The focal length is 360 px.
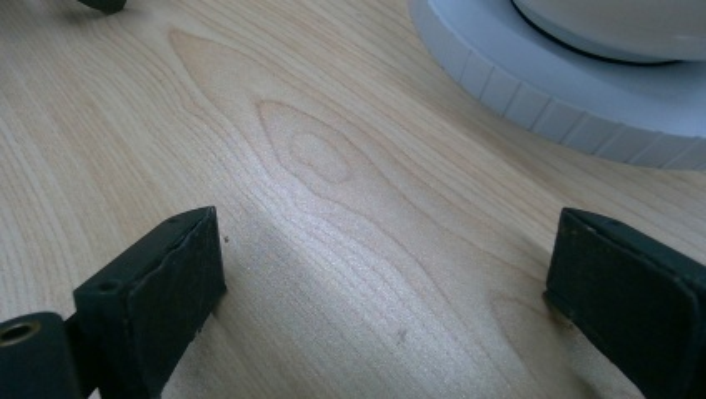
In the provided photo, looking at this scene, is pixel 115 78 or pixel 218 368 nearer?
pixel 218 368

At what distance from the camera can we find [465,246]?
0.102 metres

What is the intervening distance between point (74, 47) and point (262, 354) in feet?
0.473

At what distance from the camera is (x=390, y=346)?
90 millimetres

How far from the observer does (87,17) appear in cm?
15.2

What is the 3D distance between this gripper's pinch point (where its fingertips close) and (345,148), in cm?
2.6

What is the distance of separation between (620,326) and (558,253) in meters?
0.019

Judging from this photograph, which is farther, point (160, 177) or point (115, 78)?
point (115, 78)

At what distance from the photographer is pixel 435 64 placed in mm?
136

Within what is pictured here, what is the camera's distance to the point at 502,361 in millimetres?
87

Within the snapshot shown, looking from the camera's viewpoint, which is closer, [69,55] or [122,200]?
[122,200]

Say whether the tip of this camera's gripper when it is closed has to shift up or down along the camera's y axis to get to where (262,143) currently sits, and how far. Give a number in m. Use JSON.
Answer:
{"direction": "up", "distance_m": 0.025}

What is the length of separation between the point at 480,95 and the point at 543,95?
0.021m

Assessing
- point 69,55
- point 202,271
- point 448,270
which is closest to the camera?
point 202,271

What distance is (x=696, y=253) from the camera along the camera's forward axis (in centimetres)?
10.0

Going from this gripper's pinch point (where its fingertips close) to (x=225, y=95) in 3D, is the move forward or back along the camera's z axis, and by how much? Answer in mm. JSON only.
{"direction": "forward", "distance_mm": 18}

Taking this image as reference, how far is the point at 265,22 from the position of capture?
149 mm

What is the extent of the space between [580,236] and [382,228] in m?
0.049

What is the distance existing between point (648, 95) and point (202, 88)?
148 mm

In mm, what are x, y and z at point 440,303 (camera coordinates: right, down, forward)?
(23, 27, 94)

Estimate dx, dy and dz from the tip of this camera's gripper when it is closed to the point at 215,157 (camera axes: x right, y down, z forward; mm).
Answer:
(-53, -20, 5)

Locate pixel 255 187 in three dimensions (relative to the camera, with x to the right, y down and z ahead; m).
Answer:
(-0.030, -0.004, 0.112)

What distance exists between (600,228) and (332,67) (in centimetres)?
10.3

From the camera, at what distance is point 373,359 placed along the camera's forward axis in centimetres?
8.8

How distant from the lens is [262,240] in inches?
4.09

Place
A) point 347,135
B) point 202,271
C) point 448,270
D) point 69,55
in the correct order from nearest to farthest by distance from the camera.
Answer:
point 202,271 < point 448,270 < point 347,135 < point 69,55

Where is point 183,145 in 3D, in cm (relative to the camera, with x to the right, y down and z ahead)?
(-5.6, -1.8, 12.0)
